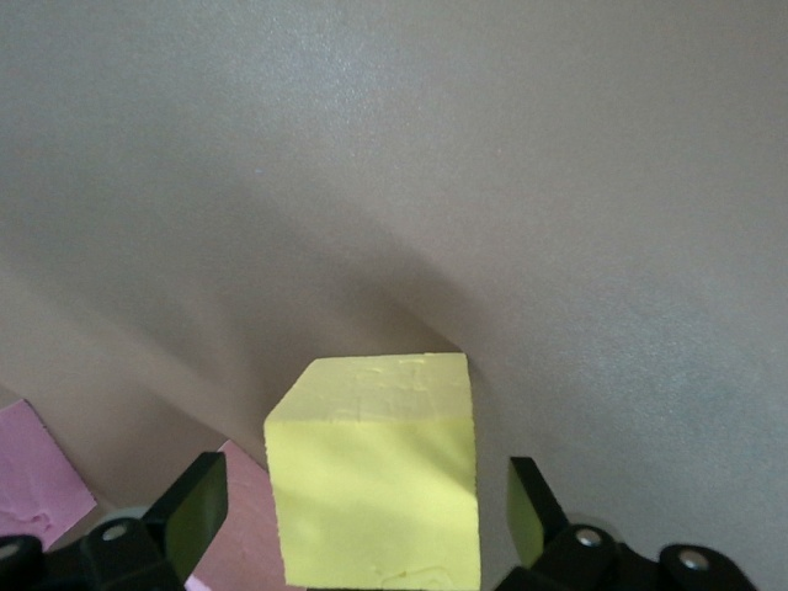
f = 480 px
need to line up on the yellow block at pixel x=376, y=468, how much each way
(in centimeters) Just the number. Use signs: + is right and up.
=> (0.4, 1.4)
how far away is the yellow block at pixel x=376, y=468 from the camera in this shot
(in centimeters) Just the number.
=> 14.1
